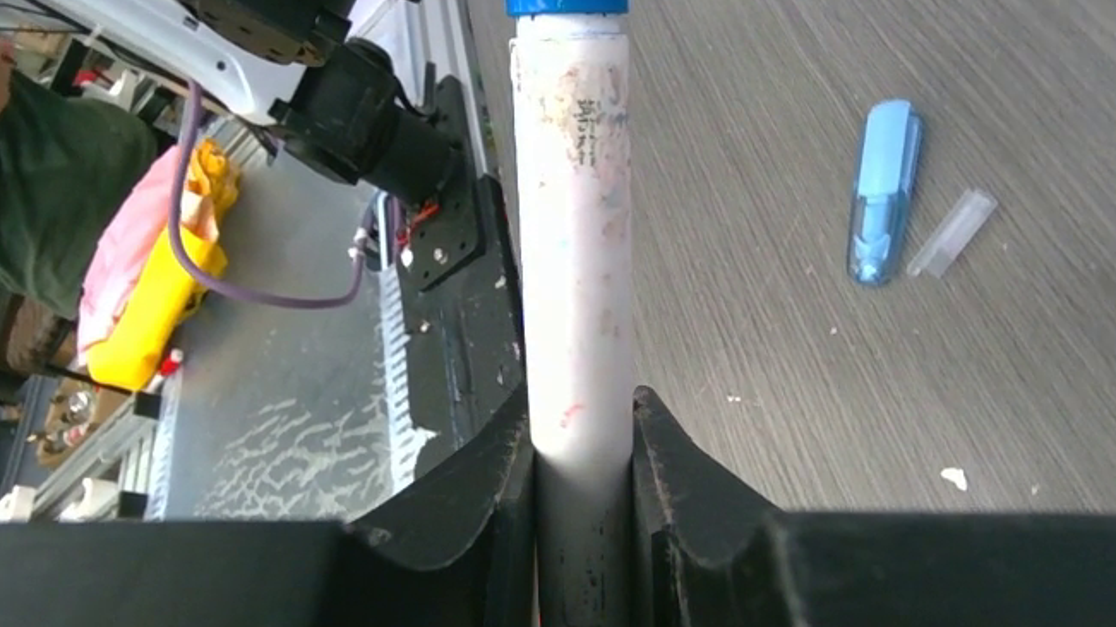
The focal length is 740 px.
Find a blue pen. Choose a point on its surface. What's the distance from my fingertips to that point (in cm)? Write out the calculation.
Where the fingertips would meet: pixel (583, 399), depth ~ 14.9 cm
Blue pen: pixel (892, 127), depth ~ 33.9 cm
Ahead = object depth - fingertip depth = 33.9 - 14.9 = 19.0 cm
Right of the fingertips ~ 13.8 cm
Down from the fingertips ~ -10.1 cm
Straight-line distance = sqrt(ahead**2 + right**2 + down**2) = sqrt(19.0**2 + 13.8**2 + (-10.1)**2) = 25.6 cm
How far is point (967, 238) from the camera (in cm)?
31.0
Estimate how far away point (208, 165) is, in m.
0.836
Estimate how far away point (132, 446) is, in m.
0.814
